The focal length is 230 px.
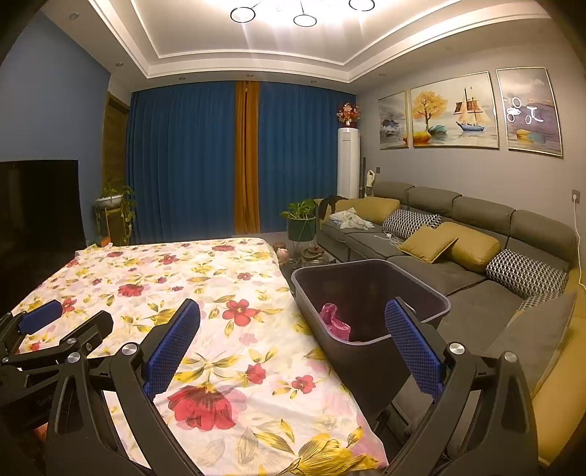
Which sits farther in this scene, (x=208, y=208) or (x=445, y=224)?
(x=208, y=208)

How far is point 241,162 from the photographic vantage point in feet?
10.001

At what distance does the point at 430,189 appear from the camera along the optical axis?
206.9 cm

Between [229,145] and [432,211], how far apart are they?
2715 mm

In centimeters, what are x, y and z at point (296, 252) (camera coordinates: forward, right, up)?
(144.5, 2.9, -8.1)

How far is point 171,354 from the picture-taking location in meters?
0.075

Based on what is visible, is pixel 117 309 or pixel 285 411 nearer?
pixel 285 411

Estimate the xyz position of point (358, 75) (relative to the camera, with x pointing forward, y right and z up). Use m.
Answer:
(2.509, 0.954, 2.343)

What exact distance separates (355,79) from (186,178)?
9.313 feet

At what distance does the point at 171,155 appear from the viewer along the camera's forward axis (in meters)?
2.712

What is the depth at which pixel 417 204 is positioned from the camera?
2179 mm

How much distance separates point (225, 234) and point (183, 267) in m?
2.728

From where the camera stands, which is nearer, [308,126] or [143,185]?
[143,185]

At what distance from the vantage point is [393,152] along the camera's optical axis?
8.843 feet

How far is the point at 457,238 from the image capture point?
56.45 inches

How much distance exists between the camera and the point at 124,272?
0.517 meters

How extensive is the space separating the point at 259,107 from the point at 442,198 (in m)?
2.712

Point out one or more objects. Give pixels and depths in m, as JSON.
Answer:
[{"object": "dark bin", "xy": [445, 306], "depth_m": 0.305}]
